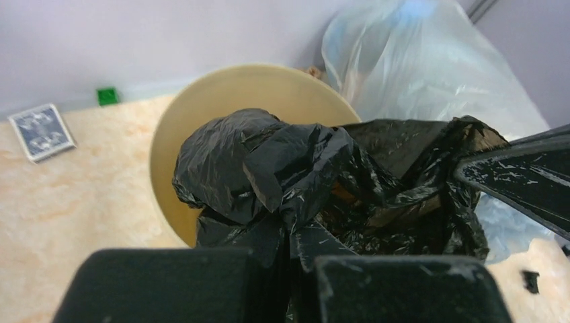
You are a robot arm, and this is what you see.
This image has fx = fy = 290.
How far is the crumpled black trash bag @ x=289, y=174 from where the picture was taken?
I'd estimate 11.6 centimeters.
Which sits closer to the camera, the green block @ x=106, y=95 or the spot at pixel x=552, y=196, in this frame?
The spot at pixel x=552, y=196 is closer.
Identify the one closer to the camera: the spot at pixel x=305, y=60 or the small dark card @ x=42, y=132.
It's the small dark card @ x=42, y=132.
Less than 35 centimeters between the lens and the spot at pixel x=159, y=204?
yes
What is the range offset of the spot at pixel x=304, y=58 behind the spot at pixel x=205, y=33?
It's 15.7 centimeters farther away.
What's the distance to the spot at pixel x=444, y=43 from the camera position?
Approximately 41.7 centimeters.
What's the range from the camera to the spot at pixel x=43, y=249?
Depth: 42.4 centimeters.
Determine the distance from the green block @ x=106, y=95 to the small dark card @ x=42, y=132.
~12.0 centimeters
